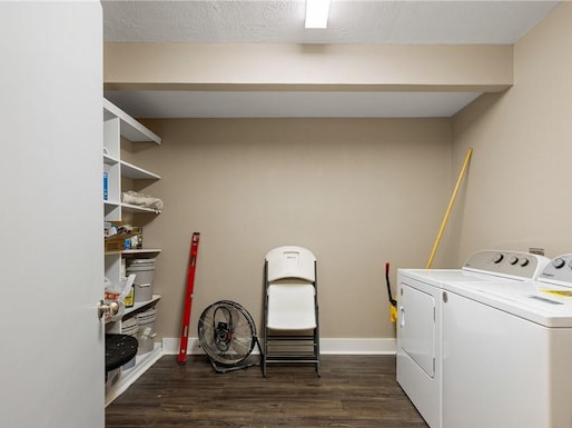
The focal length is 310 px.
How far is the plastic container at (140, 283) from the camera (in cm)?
262.7
